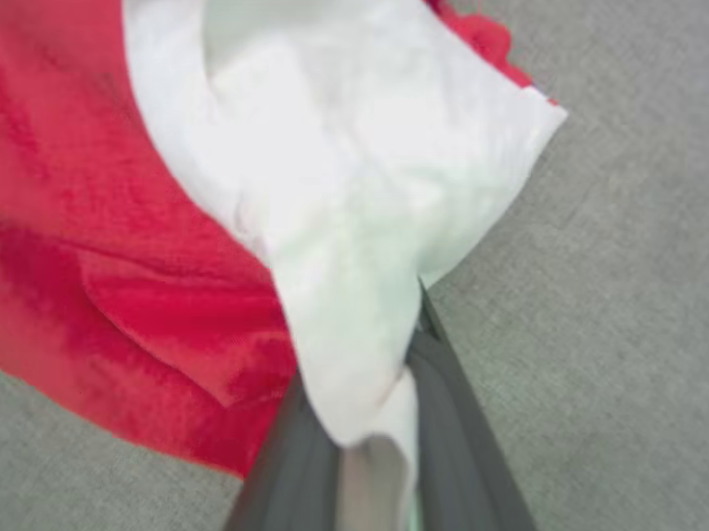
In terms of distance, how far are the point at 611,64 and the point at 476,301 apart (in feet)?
0.365

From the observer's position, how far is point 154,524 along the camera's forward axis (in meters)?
0.128

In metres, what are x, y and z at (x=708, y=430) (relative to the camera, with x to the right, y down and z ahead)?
(0.135, 0.063, 0.142)

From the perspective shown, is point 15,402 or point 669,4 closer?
point 15,402

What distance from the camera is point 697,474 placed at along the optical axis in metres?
0.140

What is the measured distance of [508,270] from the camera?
0.138m

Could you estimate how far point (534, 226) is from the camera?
14.0 cm

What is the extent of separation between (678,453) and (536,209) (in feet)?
0.350

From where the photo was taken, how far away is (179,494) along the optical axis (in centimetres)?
12.8

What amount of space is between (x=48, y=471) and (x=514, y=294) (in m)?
0.164

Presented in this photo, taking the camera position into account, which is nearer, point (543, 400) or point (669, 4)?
point (543, 400)

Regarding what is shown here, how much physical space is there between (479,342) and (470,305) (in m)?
0.013

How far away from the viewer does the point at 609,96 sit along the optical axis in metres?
0.148

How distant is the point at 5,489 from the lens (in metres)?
0.128

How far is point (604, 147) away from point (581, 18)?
0.179ft

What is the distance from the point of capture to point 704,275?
14.6 cm

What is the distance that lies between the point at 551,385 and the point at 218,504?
11.8cm

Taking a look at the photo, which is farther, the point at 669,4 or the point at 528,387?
the point at 669,4

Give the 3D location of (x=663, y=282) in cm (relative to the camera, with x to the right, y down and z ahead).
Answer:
(11.8, 0.7, 14.4)

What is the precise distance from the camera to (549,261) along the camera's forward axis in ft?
0.457

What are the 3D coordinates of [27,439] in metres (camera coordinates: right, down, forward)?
(-0.105, 0.056, 0.128)
